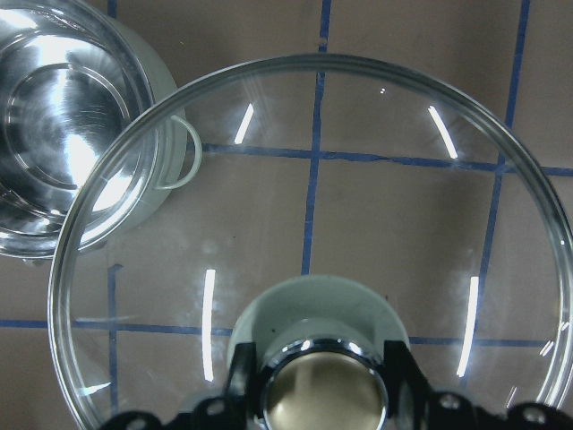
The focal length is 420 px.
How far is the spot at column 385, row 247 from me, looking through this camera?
0.537m or so.
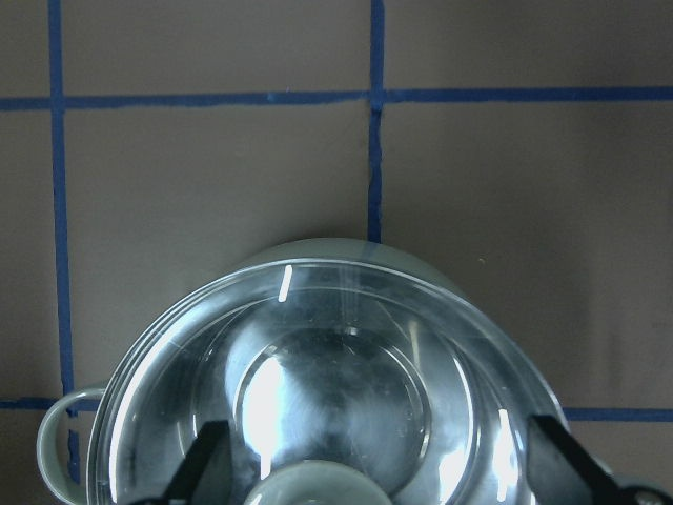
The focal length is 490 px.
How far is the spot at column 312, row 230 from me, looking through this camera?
0.369m or so.
